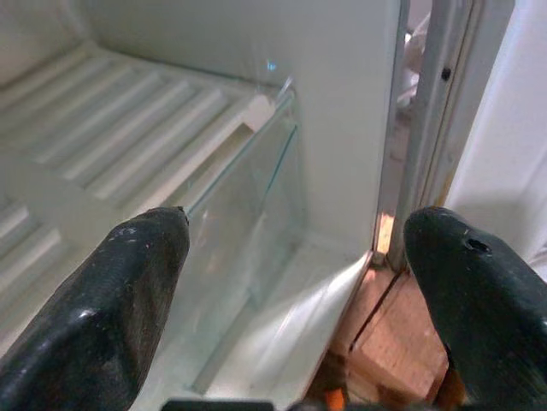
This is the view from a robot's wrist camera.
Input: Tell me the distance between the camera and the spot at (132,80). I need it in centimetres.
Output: 28.6
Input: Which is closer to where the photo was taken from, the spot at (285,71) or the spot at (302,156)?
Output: spot at (285,71)
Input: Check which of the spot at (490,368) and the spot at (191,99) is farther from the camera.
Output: spot at (191,99)
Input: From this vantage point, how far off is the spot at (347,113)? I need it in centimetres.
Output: 28.2
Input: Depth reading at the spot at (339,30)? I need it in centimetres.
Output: 23.2
